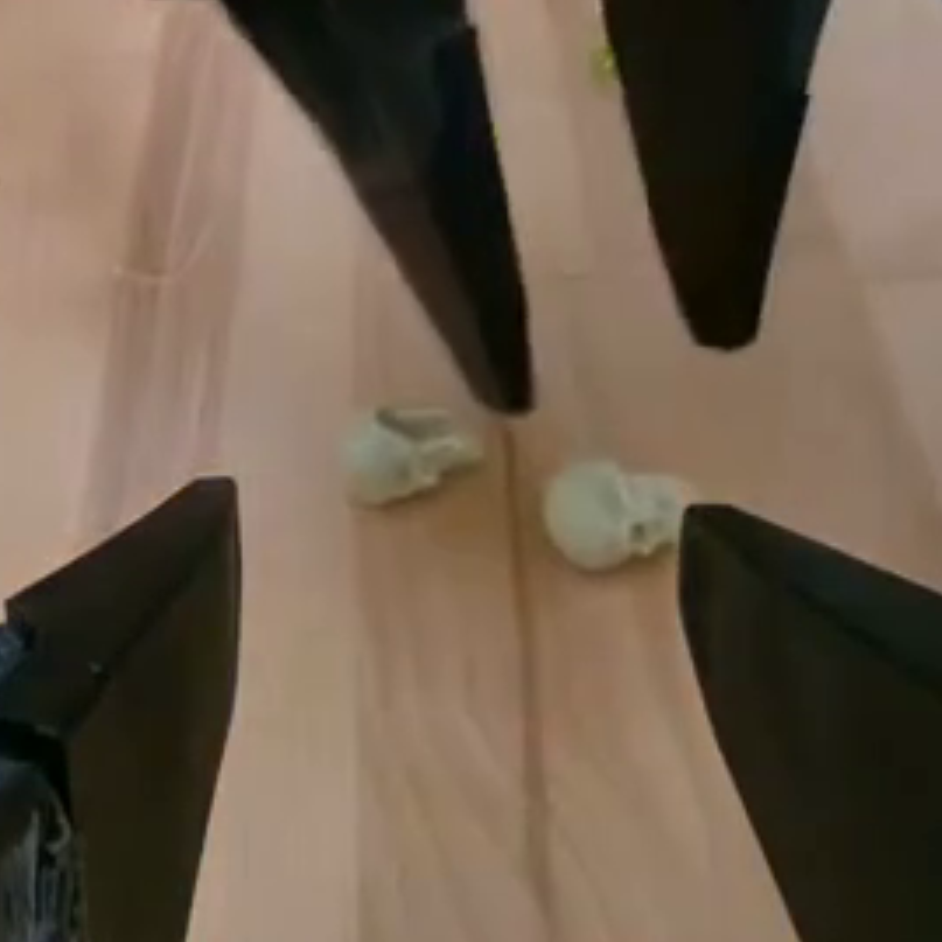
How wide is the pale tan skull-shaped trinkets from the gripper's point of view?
I'd estimate 2.1 cm.
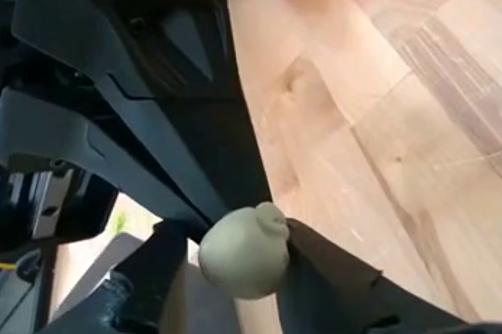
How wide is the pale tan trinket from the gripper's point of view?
I'd estimate 1.8 cm.
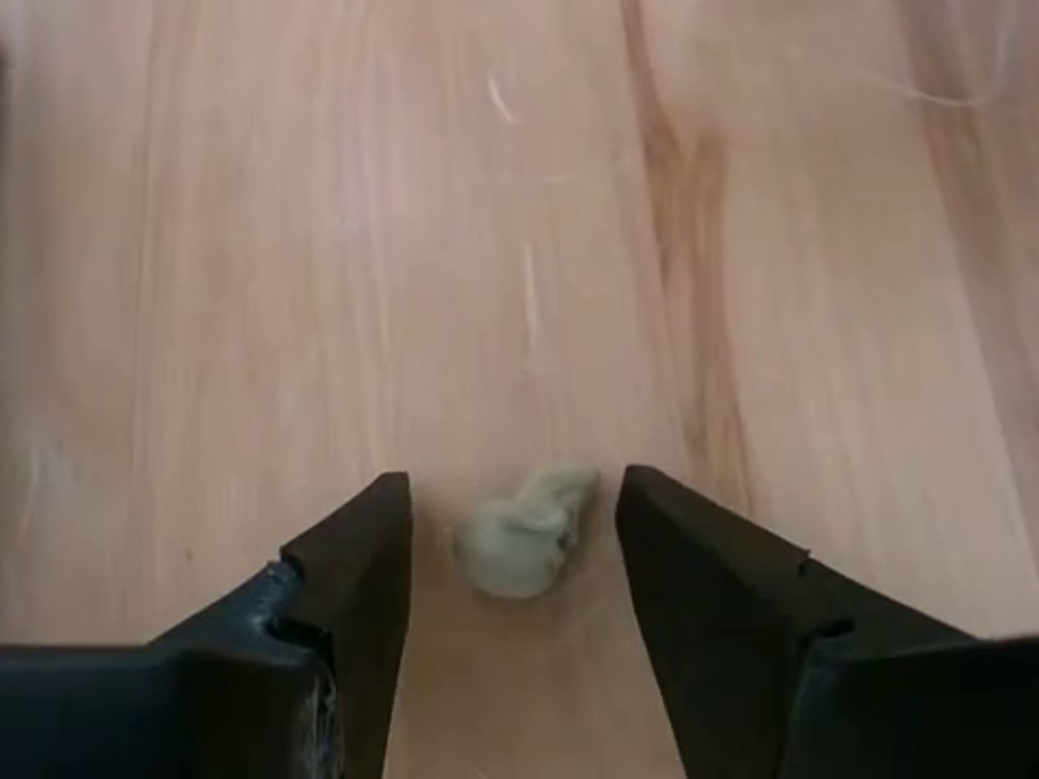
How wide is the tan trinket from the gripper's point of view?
I'd estimate 1.3 cm.
